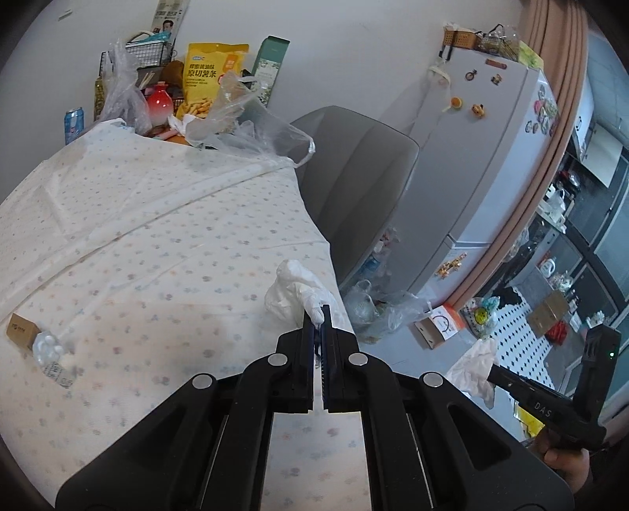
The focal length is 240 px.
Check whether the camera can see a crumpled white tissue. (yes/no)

Yes

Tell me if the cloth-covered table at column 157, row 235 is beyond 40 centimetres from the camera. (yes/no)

No

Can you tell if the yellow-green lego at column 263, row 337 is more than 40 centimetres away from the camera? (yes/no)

I can't tell, because I don't see any yellow-green lego.

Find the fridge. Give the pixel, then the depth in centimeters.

column 491, row 157, 68.8 centimetres

